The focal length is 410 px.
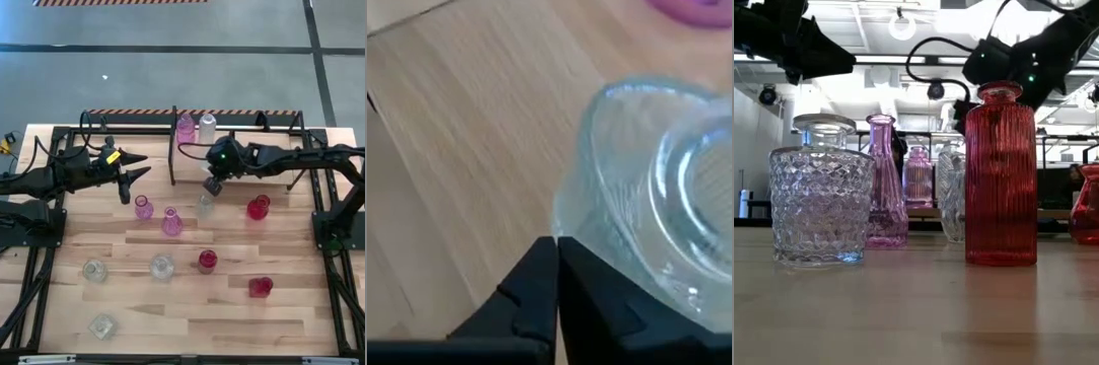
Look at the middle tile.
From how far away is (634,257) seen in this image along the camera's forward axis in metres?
0.14

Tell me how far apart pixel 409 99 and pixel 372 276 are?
0.267 ft

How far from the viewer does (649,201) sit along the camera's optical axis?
5.96 inches

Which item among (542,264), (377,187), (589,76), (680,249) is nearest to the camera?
(542,264)

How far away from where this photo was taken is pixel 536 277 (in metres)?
0.08

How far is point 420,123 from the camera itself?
159 mm

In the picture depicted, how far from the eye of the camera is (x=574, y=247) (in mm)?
97

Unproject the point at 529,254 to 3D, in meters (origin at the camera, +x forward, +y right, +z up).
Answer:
(0.091, -0.005, -0.016)

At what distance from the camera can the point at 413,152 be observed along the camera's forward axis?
155mm

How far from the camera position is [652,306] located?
0.225 ft

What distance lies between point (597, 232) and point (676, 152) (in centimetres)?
4.2

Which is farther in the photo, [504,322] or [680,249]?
[680,249]

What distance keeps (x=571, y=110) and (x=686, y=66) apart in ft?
0.18

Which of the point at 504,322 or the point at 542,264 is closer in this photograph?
the point at 504,322

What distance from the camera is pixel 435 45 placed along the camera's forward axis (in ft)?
0.56

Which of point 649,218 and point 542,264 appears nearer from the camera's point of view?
point 542,264

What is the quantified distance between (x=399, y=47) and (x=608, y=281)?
138 mm

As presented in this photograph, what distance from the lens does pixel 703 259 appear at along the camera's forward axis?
0.15 m

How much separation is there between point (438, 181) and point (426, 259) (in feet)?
0.17

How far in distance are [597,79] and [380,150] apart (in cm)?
11.1

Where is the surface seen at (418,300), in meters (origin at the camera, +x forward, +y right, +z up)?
(0.179, -0.058, -0.052)

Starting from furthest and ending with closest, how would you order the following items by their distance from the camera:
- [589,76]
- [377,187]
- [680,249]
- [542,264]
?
[377,187], [589,76], [680,249], [542,264]

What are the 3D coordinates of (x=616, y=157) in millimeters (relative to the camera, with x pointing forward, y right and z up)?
(158, 25, 10)
